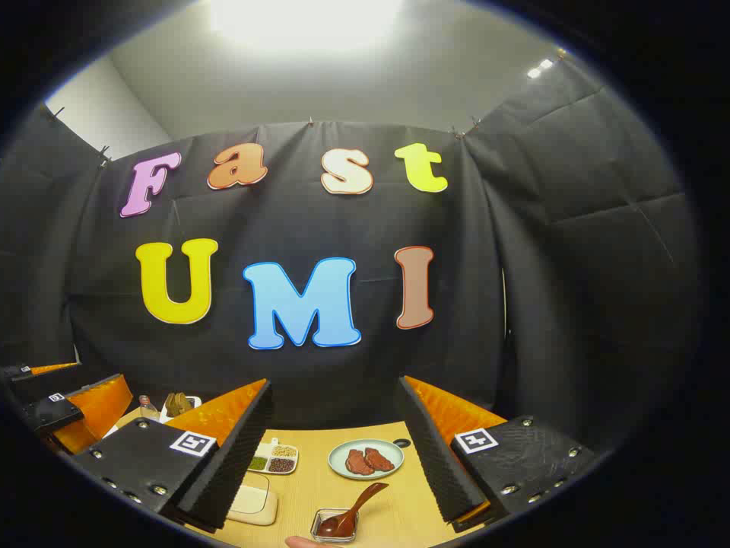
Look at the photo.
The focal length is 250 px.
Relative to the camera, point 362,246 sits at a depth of 785 millimetres.
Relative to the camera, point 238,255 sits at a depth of 697 millimetres.
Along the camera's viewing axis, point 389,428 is 643 millimetres out.
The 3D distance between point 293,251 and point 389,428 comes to 722 millimetres.
